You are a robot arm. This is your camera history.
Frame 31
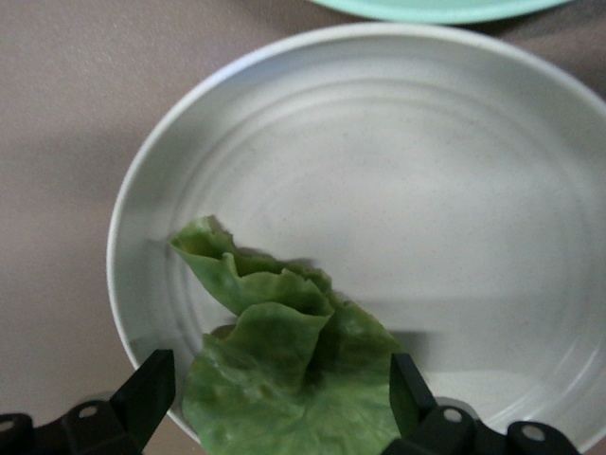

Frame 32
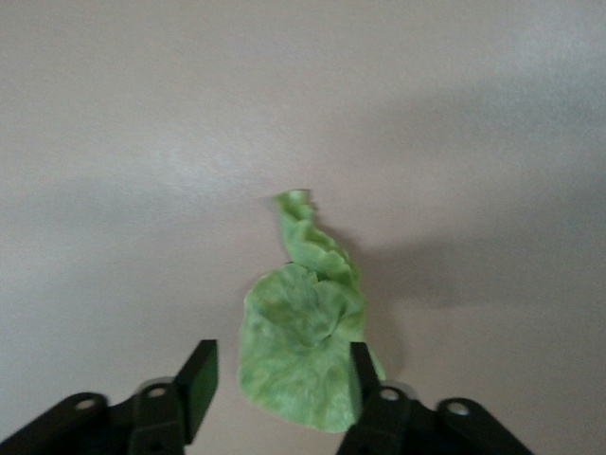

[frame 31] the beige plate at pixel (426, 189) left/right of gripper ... right
